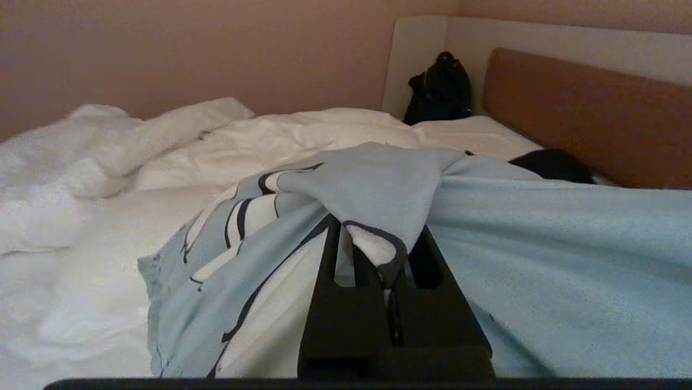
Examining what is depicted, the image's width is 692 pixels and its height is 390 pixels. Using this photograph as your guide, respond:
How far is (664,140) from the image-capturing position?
0.927 meters

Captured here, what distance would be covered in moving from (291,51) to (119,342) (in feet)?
5.503

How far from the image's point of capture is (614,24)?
1120mm

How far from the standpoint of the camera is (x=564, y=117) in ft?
4.065

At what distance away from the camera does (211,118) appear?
4.633ft

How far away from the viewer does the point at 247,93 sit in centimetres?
203.5

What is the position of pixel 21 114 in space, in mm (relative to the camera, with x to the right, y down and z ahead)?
(-1712, -437, 1853)

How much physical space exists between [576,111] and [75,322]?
5.039 feet

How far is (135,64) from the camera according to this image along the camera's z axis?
6.044 ft

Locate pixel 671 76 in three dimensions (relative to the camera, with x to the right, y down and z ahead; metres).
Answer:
(0.864, -0.321, 0.933)

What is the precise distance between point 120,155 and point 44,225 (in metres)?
0.270

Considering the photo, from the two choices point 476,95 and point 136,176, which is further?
point 476,95

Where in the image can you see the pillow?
[540,238]

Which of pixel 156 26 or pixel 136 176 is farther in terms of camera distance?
pixel 156 26

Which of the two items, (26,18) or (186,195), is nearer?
(186,195)

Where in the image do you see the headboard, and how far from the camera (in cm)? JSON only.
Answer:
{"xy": [584, 113], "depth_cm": 115.9}

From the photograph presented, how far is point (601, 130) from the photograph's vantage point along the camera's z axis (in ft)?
3.608

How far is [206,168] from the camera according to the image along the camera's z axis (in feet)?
3.885

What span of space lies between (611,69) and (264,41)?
1.592m
